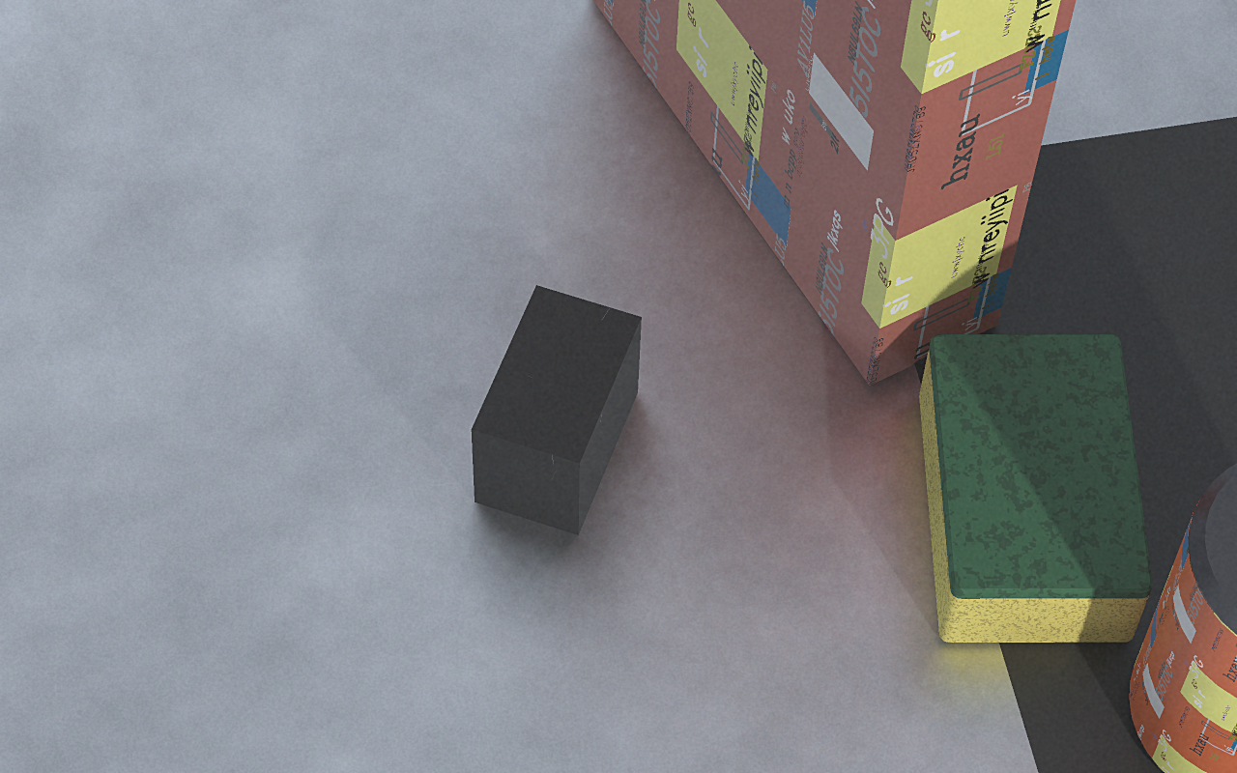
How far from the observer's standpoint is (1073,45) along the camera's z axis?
1069mm

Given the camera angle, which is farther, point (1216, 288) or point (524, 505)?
point (1216, 288)

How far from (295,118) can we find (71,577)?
0.206 meters

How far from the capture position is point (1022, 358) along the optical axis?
945 mm

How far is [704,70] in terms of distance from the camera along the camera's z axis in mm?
999

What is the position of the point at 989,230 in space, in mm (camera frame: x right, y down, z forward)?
(124, -52, 937)

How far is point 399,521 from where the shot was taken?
0.950m

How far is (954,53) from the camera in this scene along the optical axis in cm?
83.6

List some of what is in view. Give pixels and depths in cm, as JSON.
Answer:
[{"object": "sponge", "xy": [1033, 489], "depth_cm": 91.8}]

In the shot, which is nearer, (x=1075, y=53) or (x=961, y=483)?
(x=961, y=483)

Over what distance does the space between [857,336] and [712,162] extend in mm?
100

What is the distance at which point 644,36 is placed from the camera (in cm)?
104.1

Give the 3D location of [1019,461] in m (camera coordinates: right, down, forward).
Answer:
(0.133, 0.025, 0.923)

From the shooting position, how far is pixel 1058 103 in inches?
41.48

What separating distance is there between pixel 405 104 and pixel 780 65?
0.574 ft

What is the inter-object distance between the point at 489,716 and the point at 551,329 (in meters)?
0.131

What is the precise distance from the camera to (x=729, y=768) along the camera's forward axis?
903 millimetres
